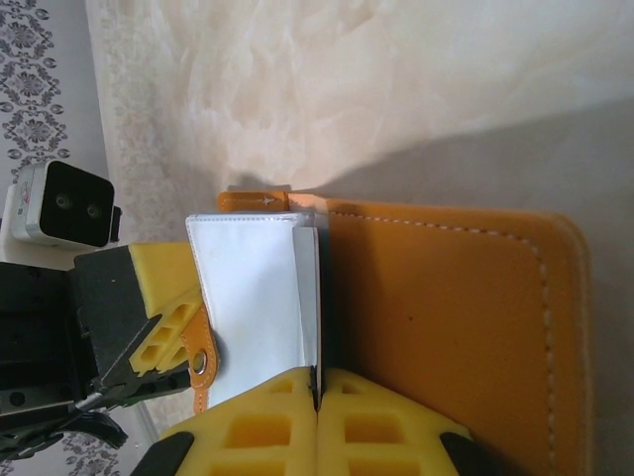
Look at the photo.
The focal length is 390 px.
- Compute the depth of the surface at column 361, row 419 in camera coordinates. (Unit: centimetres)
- ~7.0 centimeters.
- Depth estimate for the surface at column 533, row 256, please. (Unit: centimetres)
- ~5.6 centimeters.
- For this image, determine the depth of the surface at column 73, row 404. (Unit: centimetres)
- ~17.1 centimeters.
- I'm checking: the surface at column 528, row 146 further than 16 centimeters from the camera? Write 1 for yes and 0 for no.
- 0
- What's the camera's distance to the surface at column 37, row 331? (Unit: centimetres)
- ~16.6 centimeters.
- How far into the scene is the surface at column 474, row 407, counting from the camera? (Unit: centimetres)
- ~6.7 centimeters.
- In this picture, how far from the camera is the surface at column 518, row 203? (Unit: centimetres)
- ~7.0 centimeters.
